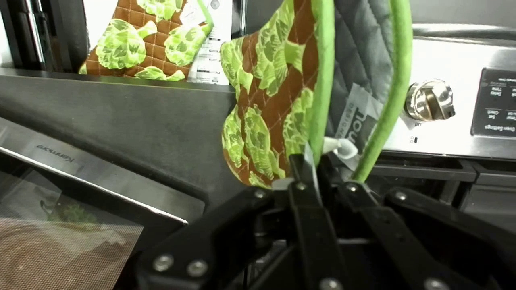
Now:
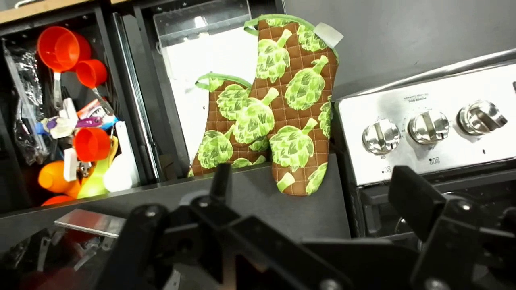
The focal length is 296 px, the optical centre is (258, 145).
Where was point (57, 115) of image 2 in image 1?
out of view
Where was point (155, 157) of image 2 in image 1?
[42, 35]
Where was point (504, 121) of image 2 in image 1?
[452, 113]
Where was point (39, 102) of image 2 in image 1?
out of view
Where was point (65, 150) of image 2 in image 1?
out of view
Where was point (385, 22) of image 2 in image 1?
out of view
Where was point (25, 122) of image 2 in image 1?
out of view
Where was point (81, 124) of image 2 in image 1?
out of view
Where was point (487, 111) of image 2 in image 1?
[438, 94]
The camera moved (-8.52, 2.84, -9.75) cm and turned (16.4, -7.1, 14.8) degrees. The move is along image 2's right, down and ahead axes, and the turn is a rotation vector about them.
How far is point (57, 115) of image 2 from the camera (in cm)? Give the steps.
Same point in image 1: out of view, so can't triangulate
Depth by eye: about 65.4 cm
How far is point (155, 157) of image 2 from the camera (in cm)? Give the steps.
Same point in image 1: (42, 35)
Lens distortion: small
With the camera's turn undone = (42, 35) rotated by (-16.4, 7.1, -14.8) degrees = (92, 175)
Shift in x = 92 - 155 = -63 px
Pixels from centre = 92 - 258 = -166 px
Depth = (focal length * move right - pixels from centre * move ahead) / shift = (296 * (-8.52) - (-166) * (-9.75)) / (-63) = (-2521.92 - 1618.5) / (-63) = -4140.42 / (-63) = 65.7 cm
